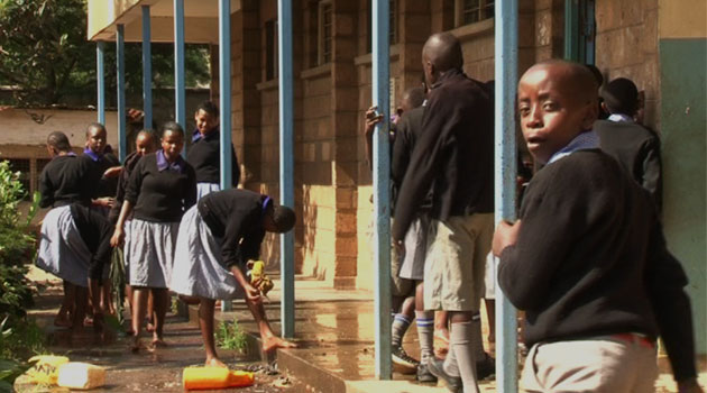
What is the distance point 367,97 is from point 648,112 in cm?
584

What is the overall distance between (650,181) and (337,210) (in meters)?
6.74

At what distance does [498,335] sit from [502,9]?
4.66 feet

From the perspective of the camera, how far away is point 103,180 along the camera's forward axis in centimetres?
1228

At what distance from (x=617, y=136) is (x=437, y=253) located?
1401mm

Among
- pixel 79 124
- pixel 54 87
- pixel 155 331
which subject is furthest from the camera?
pixel 54 87

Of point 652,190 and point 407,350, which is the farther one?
point 407,350

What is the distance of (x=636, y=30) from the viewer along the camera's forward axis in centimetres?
820

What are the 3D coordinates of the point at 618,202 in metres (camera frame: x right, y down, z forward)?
(0.71, 0.02, 3.74)

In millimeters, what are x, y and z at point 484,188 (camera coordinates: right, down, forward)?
(649, -42, 6930)

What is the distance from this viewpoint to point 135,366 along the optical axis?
10.2 meters

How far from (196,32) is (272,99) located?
317 cm

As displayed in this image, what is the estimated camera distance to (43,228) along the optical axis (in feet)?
38.9

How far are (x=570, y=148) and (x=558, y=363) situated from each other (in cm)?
59

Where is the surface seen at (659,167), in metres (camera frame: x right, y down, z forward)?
(1.68, -0.16, 7.65)

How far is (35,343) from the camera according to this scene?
434 inches

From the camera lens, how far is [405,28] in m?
12.2

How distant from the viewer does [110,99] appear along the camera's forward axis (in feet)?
108

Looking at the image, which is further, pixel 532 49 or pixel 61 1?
pixel 61 1

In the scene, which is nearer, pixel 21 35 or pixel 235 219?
pixel 235 219

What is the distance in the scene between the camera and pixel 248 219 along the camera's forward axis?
28.0 ft

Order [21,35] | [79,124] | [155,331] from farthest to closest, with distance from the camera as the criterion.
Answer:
1. [79,124]
2. [21,35]
3. [155,331]

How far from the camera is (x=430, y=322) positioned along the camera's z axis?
752 centimetres
